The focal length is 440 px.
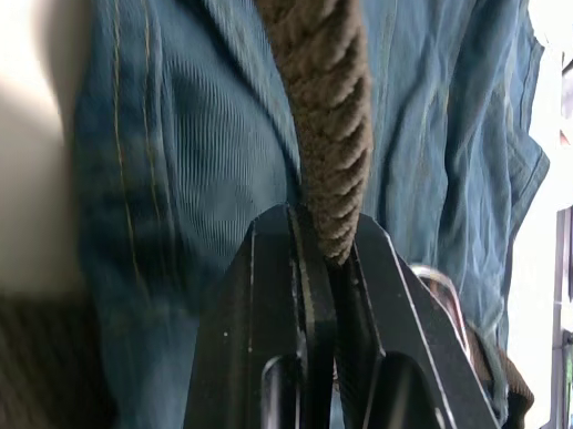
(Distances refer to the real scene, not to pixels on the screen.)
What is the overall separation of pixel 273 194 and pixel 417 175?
117mm

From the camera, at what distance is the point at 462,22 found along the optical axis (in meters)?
0.272

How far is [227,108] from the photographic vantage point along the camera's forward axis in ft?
0.407

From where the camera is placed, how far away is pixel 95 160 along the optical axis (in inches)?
3.96

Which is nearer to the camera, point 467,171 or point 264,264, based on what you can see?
point 264,264

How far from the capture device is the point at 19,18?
0.090 metres

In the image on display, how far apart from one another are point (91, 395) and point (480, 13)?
30.7cm

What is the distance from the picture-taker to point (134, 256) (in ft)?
0.343

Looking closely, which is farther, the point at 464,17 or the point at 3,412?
the point at 464,17

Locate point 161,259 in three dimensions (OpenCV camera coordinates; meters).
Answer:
(-0.031, 0.011, 0.108)

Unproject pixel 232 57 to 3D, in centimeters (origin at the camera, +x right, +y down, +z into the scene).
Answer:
(-1.6, -4.5, 12.5)

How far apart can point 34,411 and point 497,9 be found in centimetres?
33.2

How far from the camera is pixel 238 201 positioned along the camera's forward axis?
0.127 metres

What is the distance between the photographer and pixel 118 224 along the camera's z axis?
4.03 inches

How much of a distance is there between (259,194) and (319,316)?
0.078 m

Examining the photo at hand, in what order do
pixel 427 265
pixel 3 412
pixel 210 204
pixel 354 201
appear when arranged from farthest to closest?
1. pixel 427 265
2. pixel 210 204
3. pixel 3 412
4. pixel 354 201

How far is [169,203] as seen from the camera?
0.354 feet

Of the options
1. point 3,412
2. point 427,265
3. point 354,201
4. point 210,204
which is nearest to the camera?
point 354,201

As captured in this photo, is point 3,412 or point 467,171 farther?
point 467,171

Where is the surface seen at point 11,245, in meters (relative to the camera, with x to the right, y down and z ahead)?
(-0.057, 0.006, 0.090)

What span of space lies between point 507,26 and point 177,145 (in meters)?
0.280

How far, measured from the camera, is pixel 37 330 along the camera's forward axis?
94 millimetres
